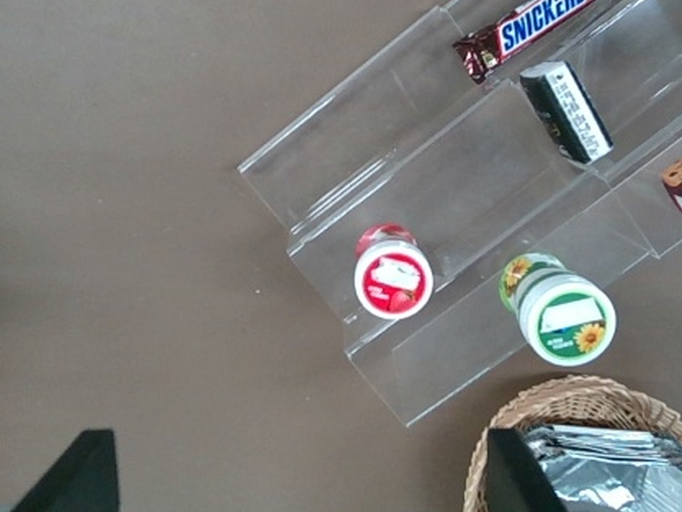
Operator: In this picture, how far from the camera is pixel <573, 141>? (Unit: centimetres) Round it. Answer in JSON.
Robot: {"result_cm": 45}
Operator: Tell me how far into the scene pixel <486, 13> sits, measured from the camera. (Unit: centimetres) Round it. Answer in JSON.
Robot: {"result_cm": 54}
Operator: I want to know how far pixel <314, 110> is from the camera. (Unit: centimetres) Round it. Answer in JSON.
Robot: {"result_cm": 57}
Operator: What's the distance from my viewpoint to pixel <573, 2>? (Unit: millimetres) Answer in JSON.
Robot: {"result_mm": 478}
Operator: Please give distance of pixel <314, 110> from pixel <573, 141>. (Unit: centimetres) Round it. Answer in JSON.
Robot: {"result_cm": 23}
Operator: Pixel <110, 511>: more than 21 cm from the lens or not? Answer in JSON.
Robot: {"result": false}
